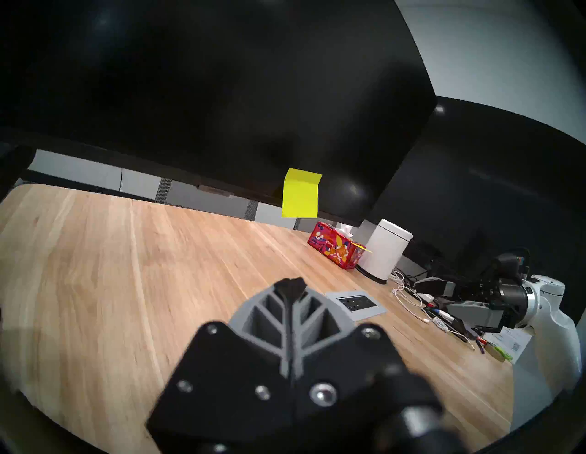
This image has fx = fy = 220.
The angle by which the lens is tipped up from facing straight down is 77°.
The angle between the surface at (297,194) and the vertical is 1°.
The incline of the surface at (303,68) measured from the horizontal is 87°.
